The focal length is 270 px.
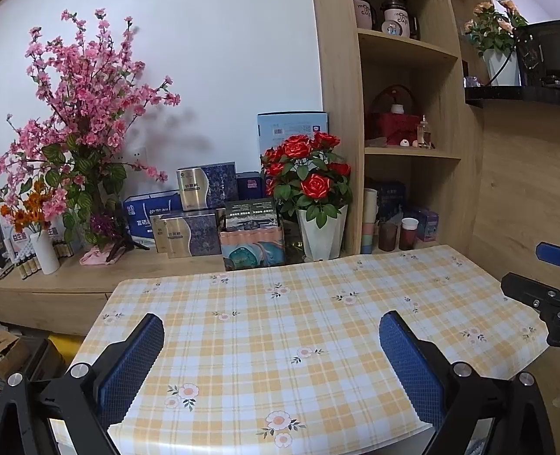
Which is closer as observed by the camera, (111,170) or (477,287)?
(477,287)

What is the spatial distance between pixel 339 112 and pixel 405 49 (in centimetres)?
34.8

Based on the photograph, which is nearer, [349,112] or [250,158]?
[349,112]

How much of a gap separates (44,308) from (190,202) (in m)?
0.831

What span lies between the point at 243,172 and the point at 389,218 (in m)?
0.670

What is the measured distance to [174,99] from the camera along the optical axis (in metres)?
0.795

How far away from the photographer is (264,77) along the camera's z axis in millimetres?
971

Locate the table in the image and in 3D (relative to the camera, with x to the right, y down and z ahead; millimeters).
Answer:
(314, 318), at (81, 210, 593)

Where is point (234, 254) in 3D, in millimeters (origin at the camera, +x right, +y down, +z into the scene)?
(-142, 83, 828)

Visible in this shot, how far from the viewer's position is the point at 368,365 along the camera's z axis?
448 millimetres

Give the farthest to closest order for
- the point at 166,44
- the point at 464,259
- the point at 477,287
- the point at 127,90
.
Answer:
the point at 166,44, the point at 464,259, the point at 127,90, the point at 477,287

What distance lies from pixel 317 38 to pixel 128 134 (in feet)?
2.989

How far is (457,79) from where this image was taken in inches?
27.43

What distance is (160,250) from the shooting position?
1.003 m

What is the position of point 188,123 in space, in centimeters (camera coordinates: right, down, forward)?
(-37.2, -43.1, 100.6)

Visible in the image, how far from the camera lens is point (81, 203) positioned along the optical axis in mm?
889

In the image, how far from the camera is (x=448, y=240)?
923 millimetres

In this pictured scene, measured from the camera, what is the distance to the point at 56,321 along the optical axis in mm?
810
